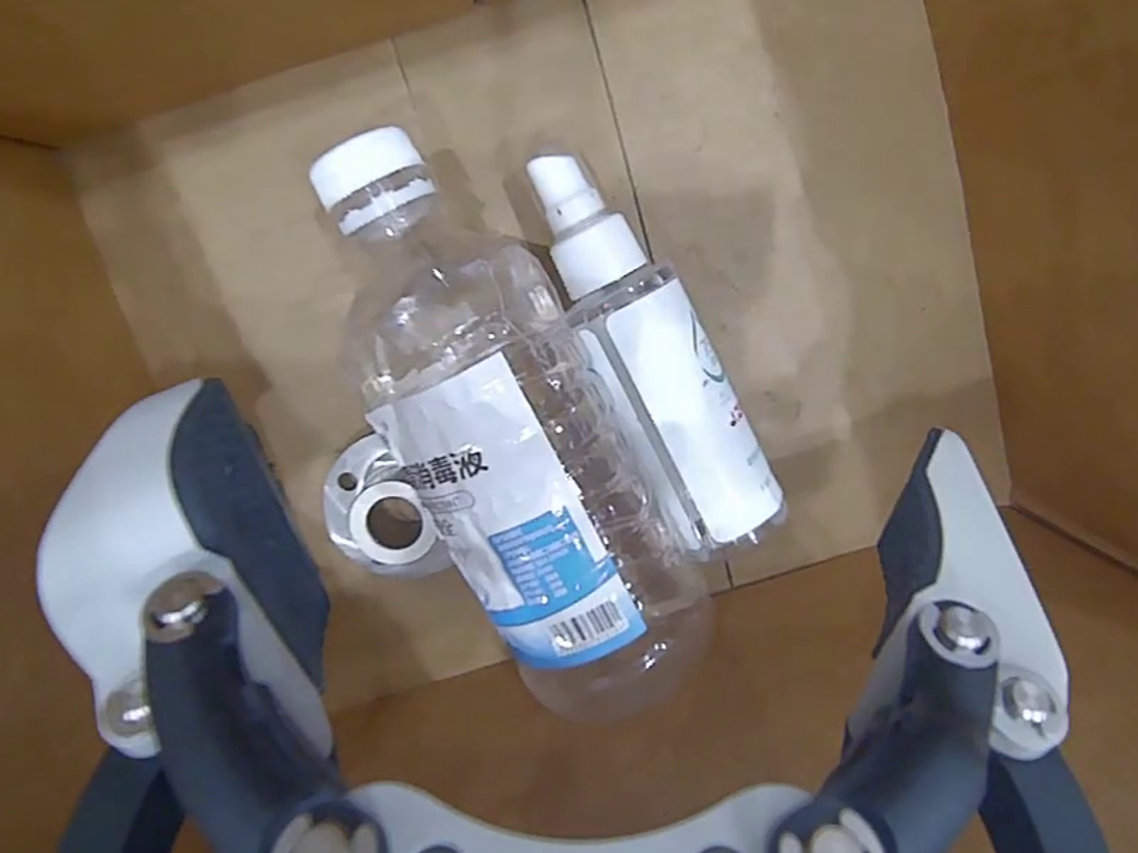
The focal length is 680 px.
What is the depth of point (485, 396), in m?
0.17
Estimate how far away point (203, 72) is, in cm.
19.8
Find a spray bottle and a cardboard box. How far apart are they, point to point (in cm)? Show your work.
Spray bottle: at (681, 389), depth ≈ 20.6 cm
Cardboard box: at (1120, 219), depth ≈ 16.8 cm
Offset across the image ≈ 11.8 cm
Depth offset = 20.6 − 16.8 = 3.8 cm
Total distance = √(offset across the image² + depth offset²) = √(11.8² + 3.8²) = 12.4 cm
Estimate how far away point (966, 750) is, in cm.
7.1
